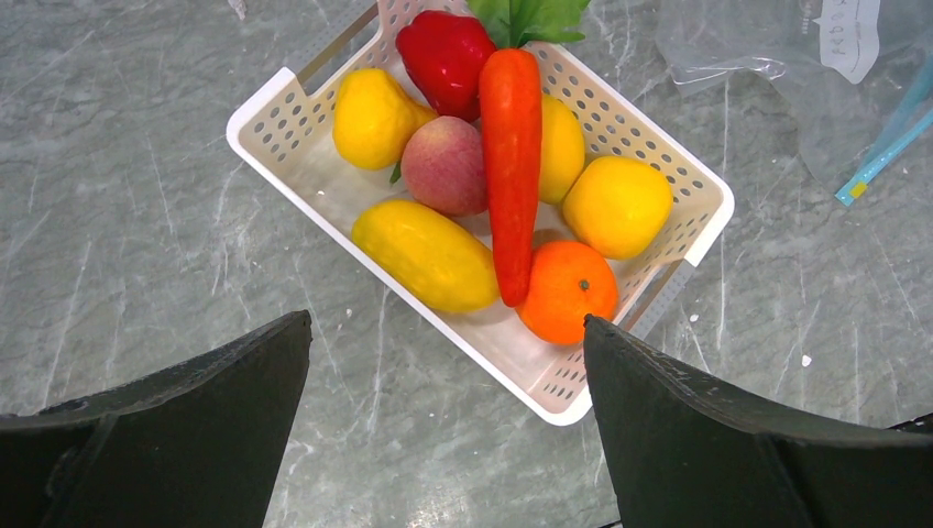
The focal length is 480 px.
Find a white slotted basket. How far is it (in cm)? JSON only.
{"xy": [280, 123], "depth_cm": 33.6}
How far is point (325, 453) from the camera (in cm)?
35.5
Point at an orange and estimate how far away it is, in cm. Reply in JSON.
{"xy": [571, 290], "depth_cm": 32.2}
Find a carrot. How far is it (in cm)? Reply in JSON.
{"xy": [509, 81], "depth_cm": 31.4}
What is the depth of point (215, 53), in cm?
39.9
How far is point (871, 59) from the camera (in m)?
0.359
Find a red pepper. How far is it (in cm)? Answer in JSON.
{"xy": [445, 46], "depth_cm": 34.3}
